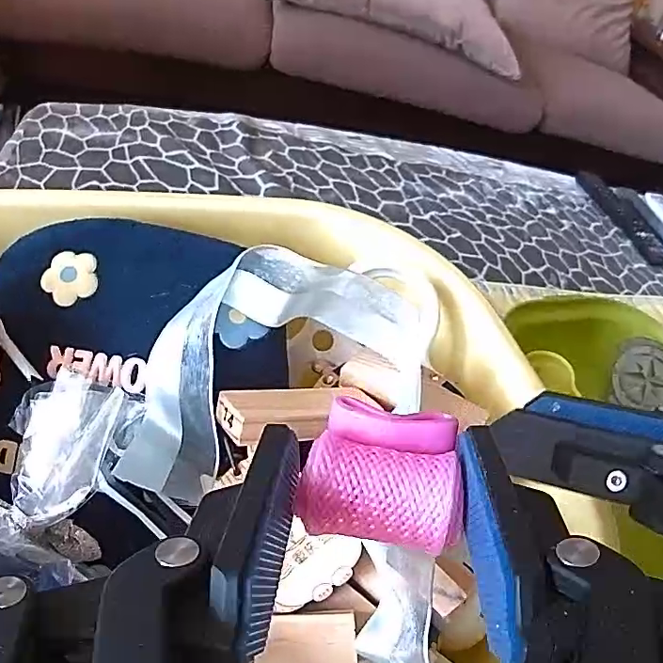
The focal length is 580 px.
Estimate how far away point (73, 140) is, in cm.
47.3
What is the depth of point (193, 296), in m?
0.183
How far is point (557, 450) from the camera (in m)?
0.144
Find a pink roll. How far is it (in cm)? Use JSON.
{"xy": [382, 476], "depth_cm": 11.2}
